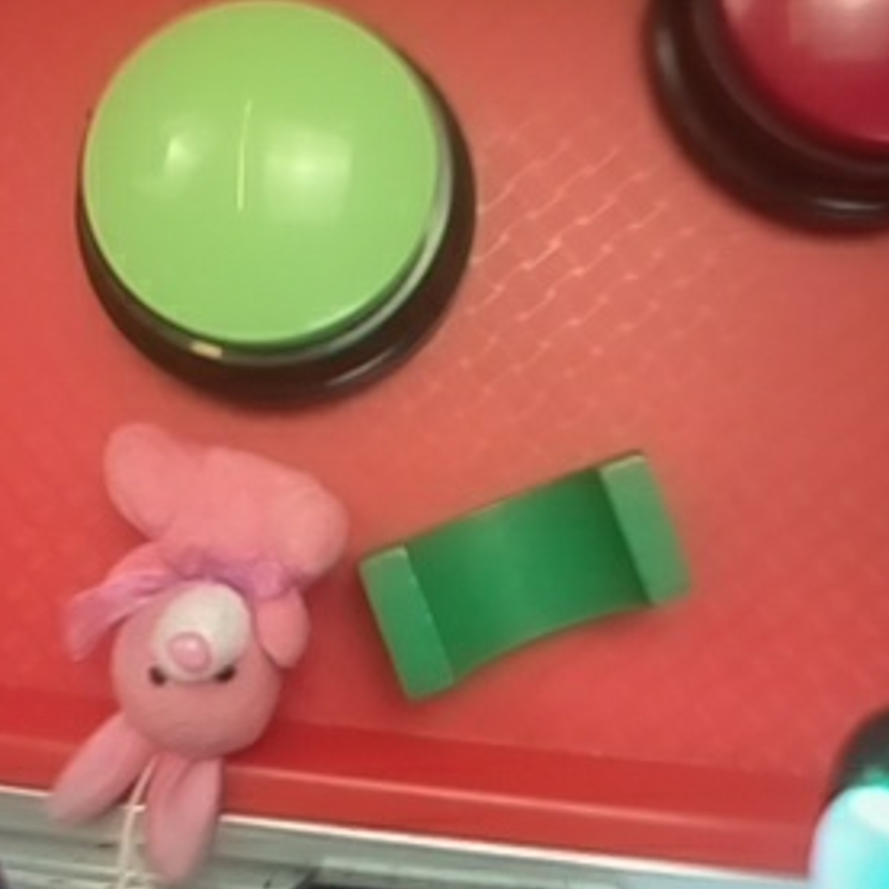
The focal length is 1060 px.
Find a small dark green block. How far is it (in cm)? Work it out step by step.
Location: (524, 569)
Edge pixels: (378, 634), (670, 516)
Size in pixels = sqrt((670 - 378)**2 + (634 - 516)**2) = 315 px
Actual size ~ 6.0 cm
Distance = focal length * actual size / size in pixels = 1060 * 6.0 / 315 = 20.2 cm
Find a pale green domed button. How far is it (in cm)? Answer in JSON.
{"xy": [267, 194], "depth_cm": 20.3}
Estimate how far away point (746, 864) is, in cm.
21.9
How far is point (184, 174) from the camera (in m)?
0.20
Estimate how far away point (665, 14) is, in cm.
22.7
